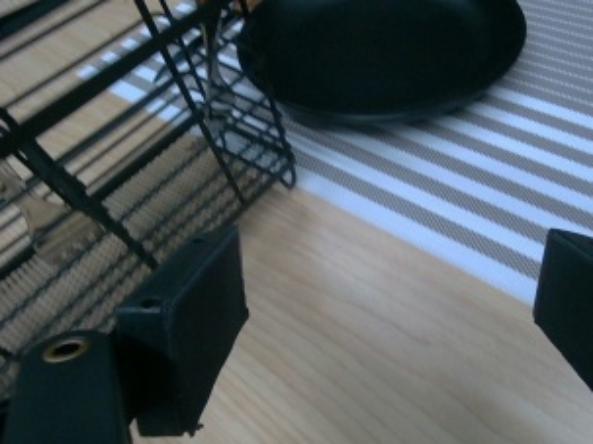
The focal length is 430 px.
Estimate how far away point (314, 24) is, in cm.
35.5
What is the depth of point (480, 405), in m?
0.190
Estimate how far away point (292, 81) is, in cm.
31.0
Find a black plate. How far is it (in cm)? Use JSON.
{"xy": [359, 61], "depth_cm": 32.4}
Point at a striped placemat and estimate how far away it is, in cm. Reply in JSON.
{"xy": [572, 153], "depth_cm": 26.5}
